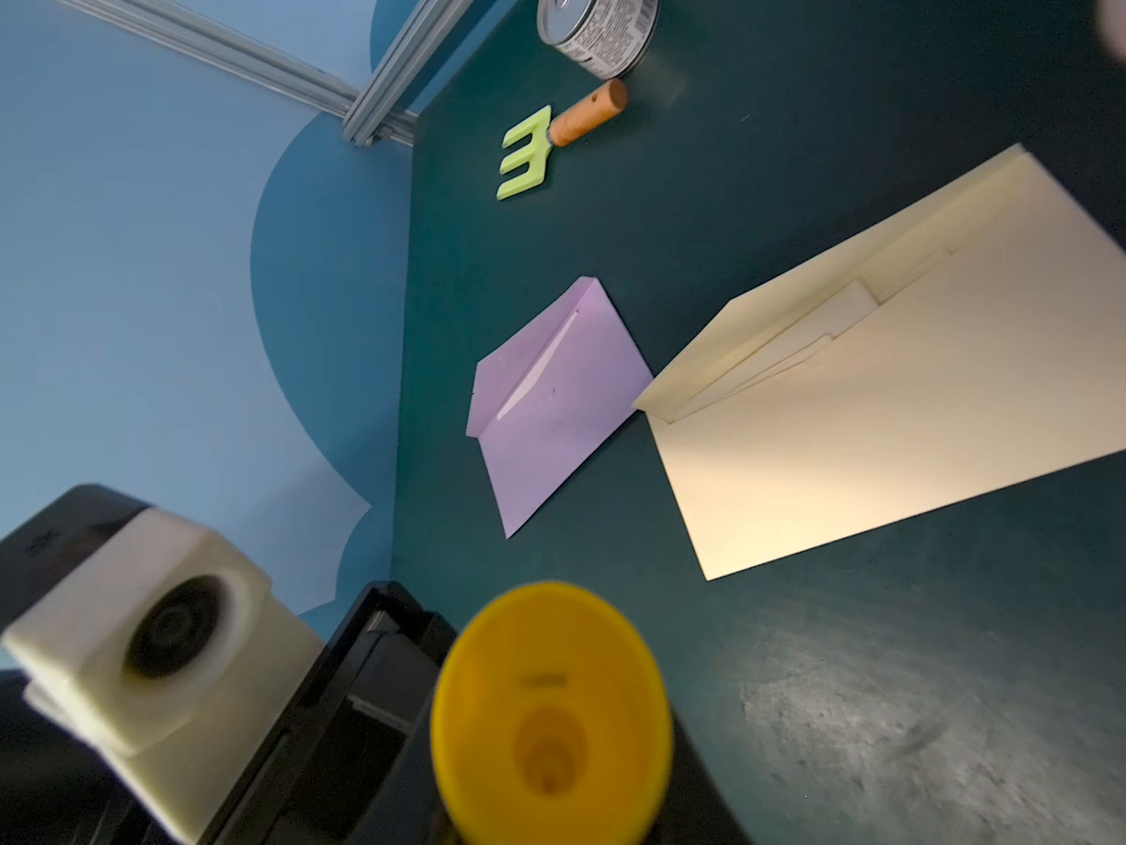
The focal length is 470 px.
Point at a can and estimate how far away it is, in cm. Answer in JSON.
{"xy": [599, 29], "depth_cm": 34.9}
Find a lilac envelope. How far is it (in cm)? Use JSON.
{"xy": [549, 410], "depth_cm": 43.0}
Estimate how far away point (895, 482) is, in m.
0.23
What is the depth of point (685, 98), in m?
0.34
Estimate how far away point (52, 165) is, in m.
0.51
